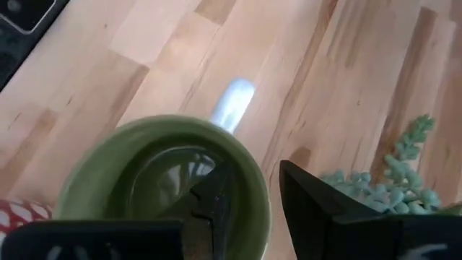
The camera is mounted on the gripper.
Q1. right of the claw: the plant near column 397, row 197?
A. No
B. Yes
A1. B

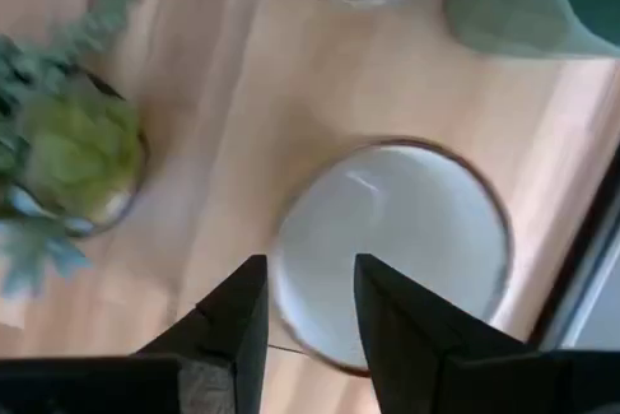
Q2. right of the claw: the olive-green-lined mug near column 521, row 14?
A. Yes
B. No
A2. A

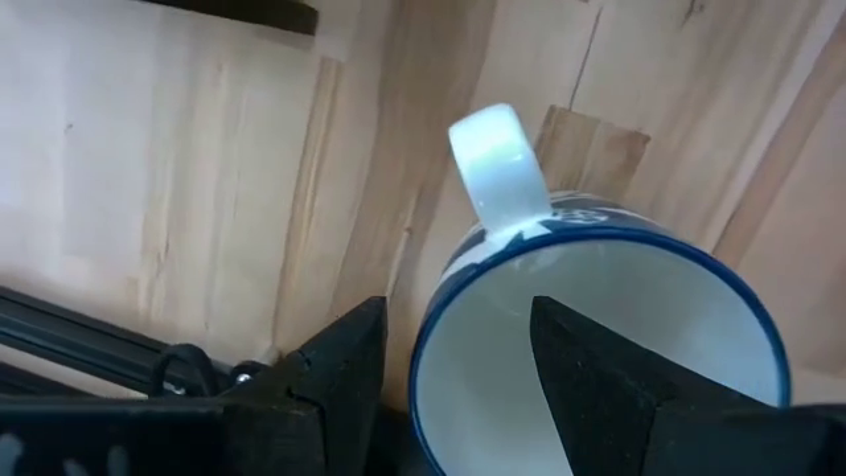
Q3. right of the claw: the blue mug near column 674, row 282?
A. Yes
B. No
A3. A

